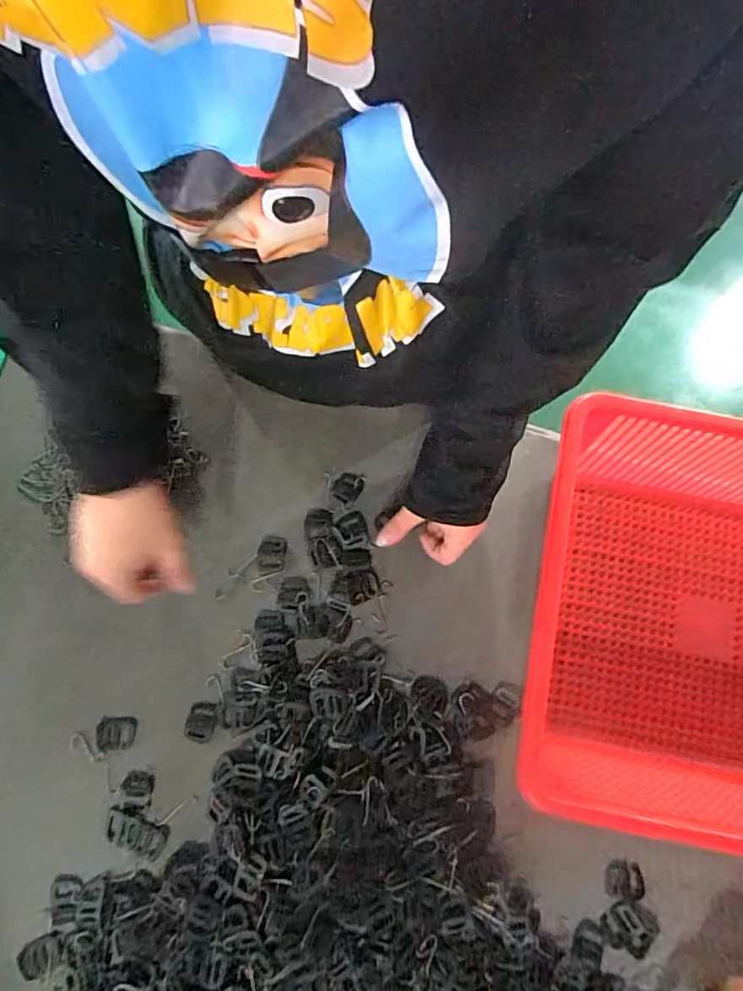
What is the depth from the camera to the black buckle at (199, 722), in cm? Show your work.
Edges: (201, 701), (201, 743)
Actual span parallel to the image plane ≈ 3.8 cm
Span in pixels = 743 - 701 = 42 px
Focal length ≈ 550 px
Depth = focal length * actual span / span in pixels = 550 * 3.8 / 42 = 49.8 cm
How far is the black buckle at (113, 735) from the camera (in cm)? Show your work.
Edges: (94, 735), (136, 735)
Actual span parallel to the image plane ≈ 3.7 cm
Span in pixels = 136 - 94 = 42 px
Depth = focal length * actual span / span in pixels = 550 * 3.7 / 42 = 48.5 cm
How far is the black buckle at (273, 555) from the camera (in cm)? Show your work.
Edges: (271, 535), (271, 572)
Actual span parallel to the image plane ≈ 3.5 cm
Span in pixels = 572 - 535 = 37 px
Depth = focal length * actual span / span in pixels = 550 * 3.5 / 37 = 52.0 cm
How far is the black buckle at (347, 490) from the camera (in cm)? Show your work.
Edges: (330, 488), (363, 488)
Actual span parallel to the image plane ≈ 3.3 cm
Span in pixels = 363 - 330 = 33 px
Depth = focal length * actual span / span in pixels = 550 * 3.3 / 33 = 55.0 cm
